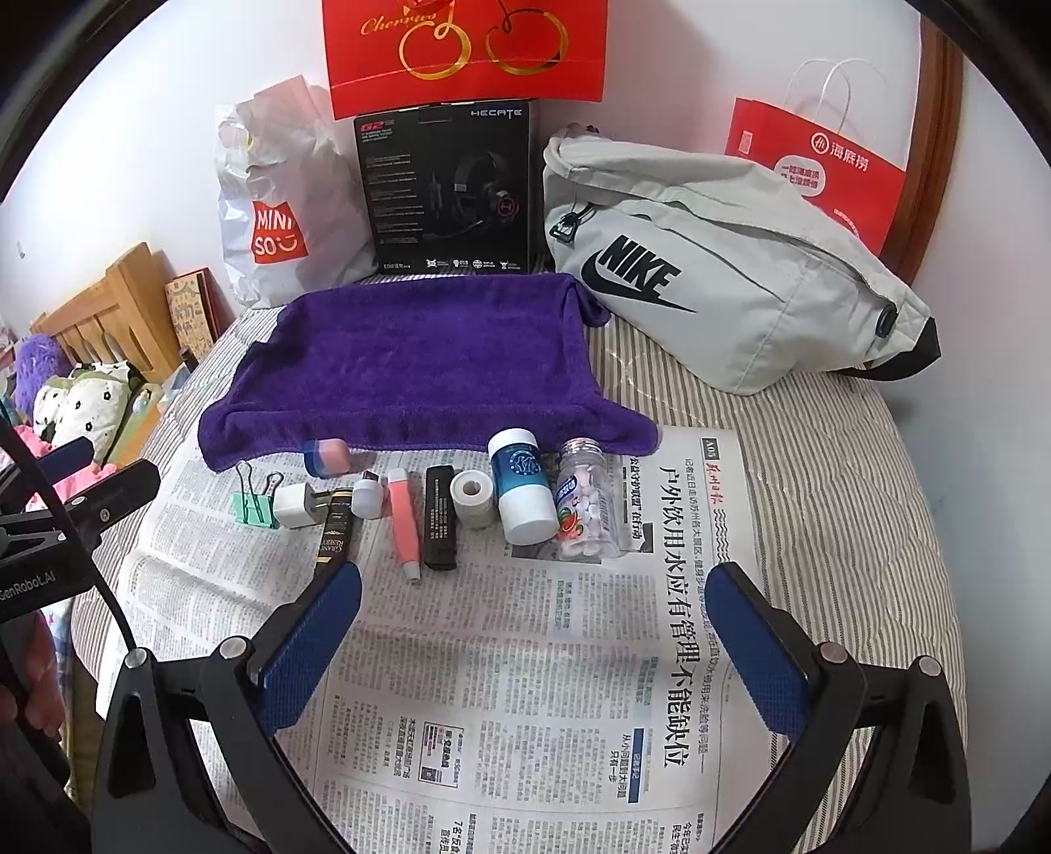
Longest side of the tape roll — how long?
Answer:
4.0 cm
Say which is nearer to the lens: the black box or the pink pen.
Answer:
The pink pen
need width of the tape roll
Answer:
2.5 cm
